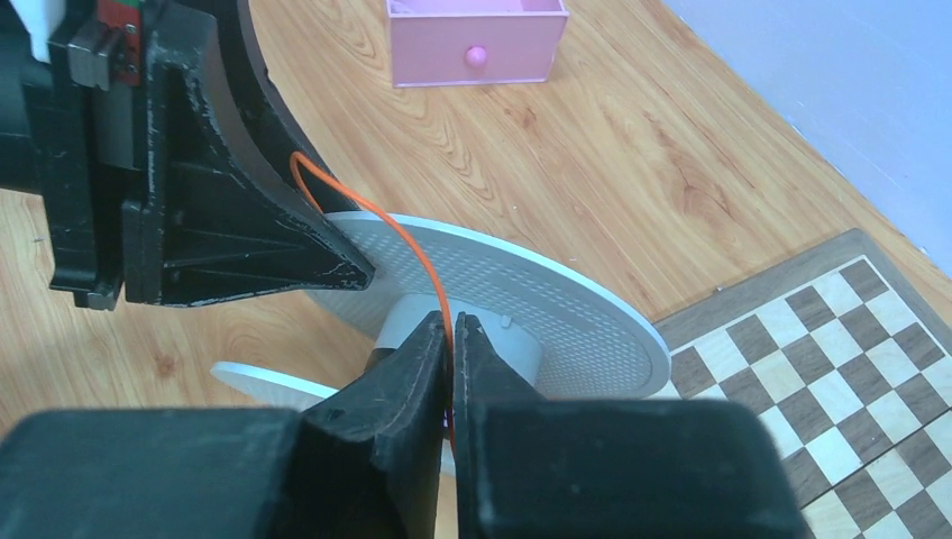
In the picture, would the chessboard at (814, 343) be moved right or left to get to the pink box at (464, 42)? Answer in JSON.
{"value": "left"}

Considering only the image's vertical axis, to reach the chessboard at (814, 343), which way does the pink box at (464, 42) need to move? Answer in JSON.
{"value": "down"}

